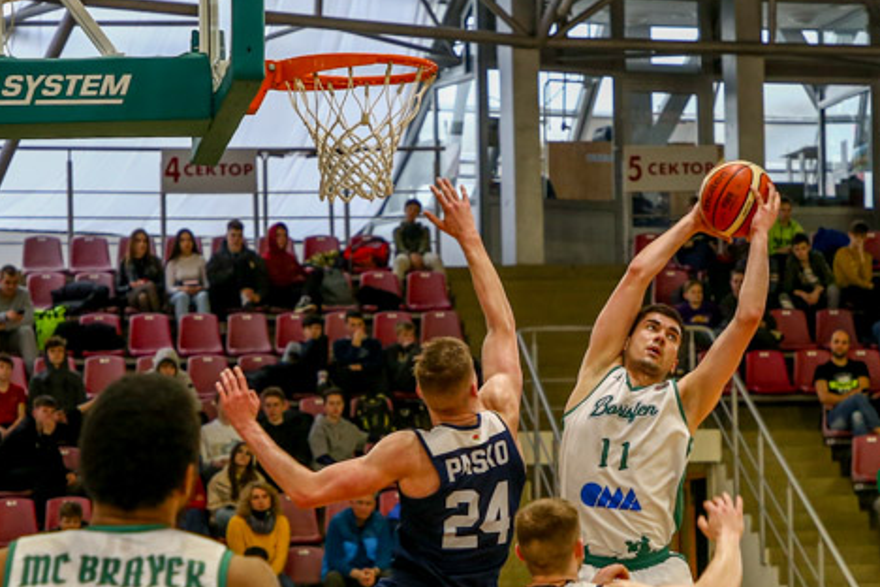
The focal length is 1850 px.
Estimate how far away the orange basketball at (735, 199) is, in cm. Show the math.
Edge pixels: (733, 160), (733, 239)
Actual size ≈ 30.1 cm
Size in pixels = 239 - 160 = 79 px
Distance from the camera = focal length * actual size / size in pixels = 1850 * 30.1 / 79 = 704.9 cm
